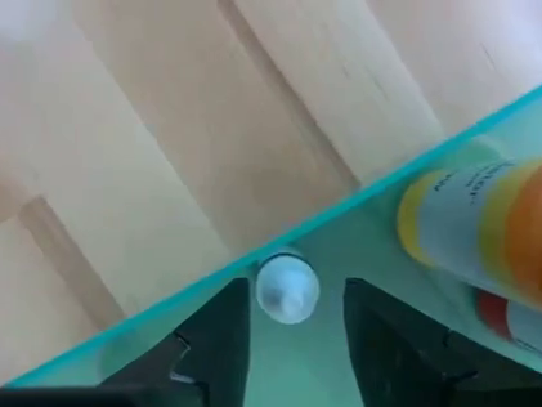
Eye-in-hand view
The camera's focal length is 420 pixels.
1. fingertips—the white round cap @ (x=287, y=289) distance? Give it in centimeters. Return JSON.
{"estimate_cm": 0.7}
